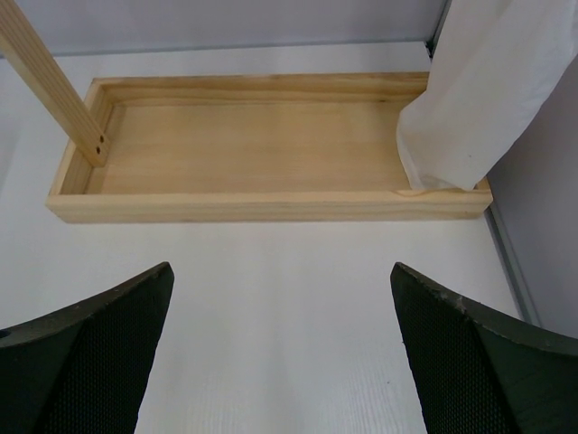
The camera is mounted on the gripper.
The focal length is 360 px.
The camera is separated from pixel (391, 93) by 22.4 inches.
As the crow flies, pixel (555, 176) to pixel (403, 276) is 14.3 inches.
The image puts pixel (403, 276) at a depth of 5.3 inches.
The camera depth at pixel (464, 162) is 15.0 inches.
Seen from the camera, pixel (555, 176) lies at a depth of 15.2 inches.
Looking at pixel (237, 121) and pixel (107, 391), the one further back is pixel (237, 121).
